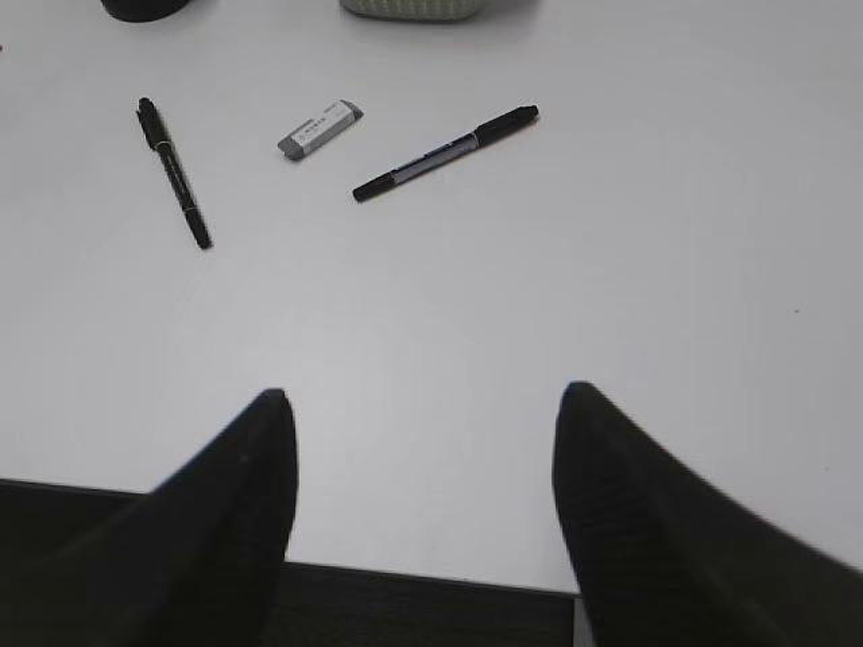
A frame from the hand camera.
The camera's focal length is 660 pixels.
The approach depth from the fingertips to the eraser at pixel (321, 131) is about 352 millimetres.
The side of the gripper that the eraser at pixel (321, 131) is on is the left.
